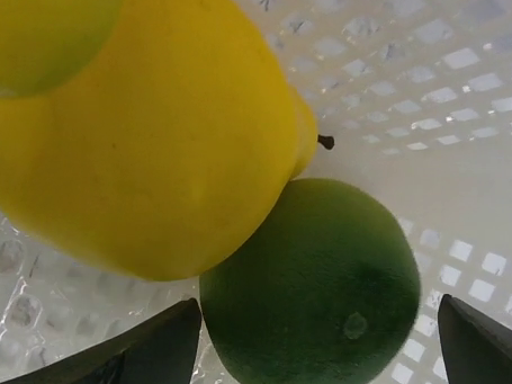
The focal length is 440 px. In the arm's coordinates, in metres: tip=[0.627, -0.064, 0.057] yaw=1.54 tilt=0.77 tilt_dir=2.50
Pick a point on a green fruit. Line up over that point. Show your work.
Green fruit: at (311, 305)
Spot straight below the gripper: (316, 305)
Gap right in the image ~ -0.013 m
Gap up in the image ~ 0.012 m
Image right, in the arm's axes = (cos(yaw), sin(yaw)) = (cos(1.54), sin(1.54)) = (0.031, 1.000)
Image up, in the arm's axes = (-sin(yaw), cos(yaw)) = (-1.000, 0.031)
Move = gap right * image right + gap up * image up = -0.013 * (0.031, 1.000) + 0.012 * (-1.000, 0.031) = (-0.012, -0.013) m
Target = tip + move = (0.627, -0.064) + (-0.012, -0.013) = (0.615, -0.077) m
Length of the move = sqrt((-0.012)**2 + (-0.013)**2) = 0.018 m
Already lined up (within 0.02 m)? 0.018 < 0.02, so yes
